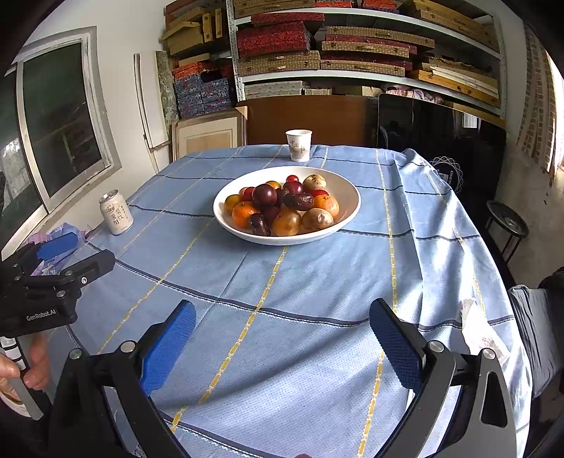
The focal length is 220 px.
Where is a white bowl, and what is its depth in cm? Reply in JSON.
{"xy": [339, 186], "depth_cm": 40.7}
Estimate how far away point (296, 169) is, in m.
0.47
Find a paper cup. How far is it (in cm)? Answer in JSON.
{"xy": [298, 137], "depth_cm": 53.5}
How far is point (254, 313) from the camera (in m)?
0.24
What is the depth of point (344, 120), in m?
1.16
